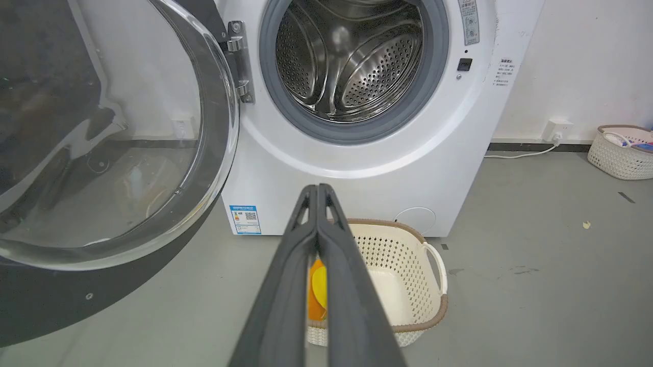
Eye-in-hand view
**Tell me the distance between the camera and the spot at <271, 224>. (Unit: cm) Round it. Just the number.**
67

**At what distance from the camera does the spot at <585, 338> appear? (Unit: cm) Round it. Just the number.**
49

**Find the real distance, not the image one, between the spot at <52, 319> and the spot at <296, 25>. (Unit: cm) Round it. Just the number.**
78

